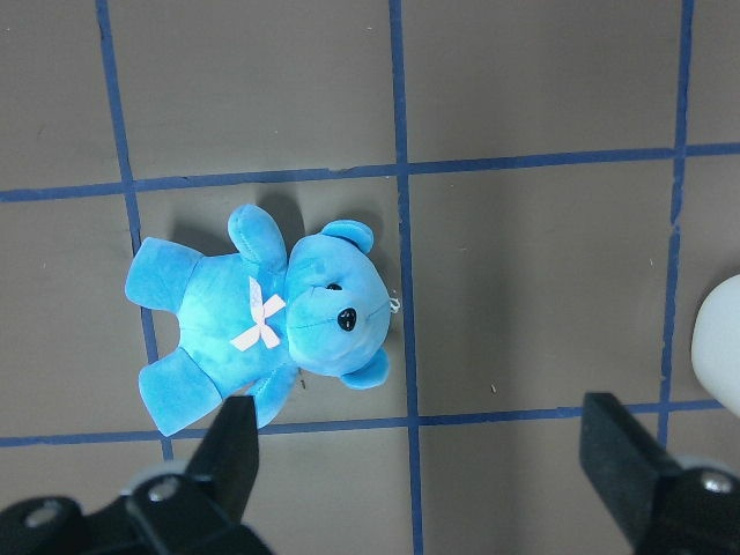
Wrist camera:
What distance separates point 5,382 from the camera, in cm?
49 centimetres

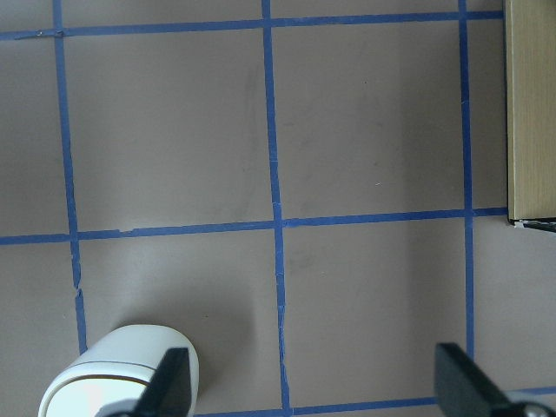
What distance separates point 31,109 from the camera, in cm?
46 centimetres

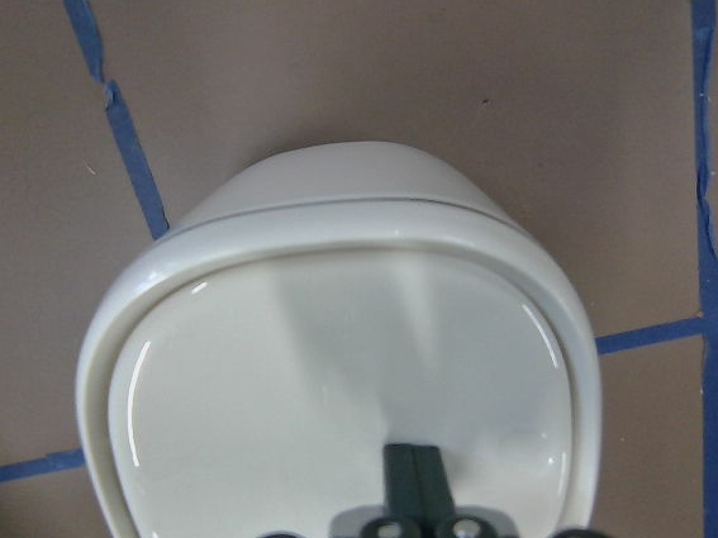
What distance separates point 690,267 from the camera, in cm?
27 centimetres

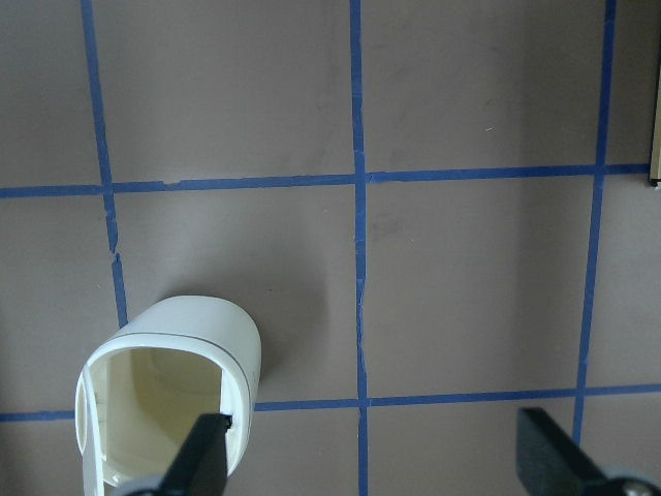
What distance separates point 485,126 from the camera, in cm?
45 centimetres

